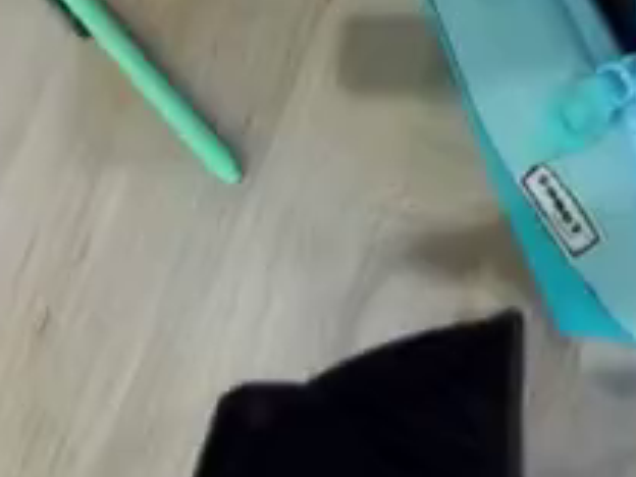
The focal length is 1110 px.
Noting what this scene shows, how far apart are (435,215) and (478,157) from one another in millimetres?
26

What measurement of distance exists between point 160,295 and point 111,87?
0.269 ft

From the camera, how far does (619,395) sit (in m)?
0.381

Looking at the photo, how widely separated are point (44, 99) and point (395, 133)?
0.137m

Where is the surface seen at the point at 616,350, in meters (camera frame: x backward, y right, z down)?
(-0.383, 0.105, 0.040)

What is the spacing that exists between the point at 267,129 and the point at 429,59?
6.6 centimetres

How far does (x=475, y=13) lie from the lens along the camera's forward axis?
1.113 feet

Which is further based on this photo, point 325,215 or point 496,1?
point 325,215

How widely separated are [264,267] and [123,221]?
0.188 ft

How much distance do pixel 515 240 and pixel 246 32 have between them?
13.0 cm

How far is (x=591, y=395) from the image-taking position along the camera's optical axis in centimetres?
38.4

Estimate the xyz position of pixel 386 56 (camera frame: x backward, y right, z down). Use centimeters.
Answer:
(-41.8, 2.6, -6.8)

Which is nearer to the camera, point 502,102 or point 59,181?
point 502,102

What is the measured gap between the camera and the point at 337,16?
0.424 m

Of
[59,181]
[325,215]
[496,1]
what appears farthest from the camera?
[59,181]

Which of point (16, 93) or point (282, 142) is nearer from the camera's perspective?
point (282, 142)

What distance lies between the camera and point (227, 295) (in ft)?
1.393

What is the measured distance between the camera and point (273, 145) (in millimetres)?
426

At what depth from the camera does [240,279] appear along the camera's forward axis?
42.4cm

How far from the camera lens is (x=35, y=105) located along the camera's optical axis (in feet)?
1.489

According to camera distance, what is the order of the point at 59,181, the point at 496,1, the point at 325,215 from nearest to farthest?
1. the point at 496,1
2. the point at 325,215
3. the point at 59,181

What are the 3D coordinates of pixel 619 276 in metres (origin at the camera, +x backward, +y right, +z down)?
(-0.342, 0.095, 0.012)

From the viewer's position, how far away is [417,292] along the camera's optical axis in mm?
405
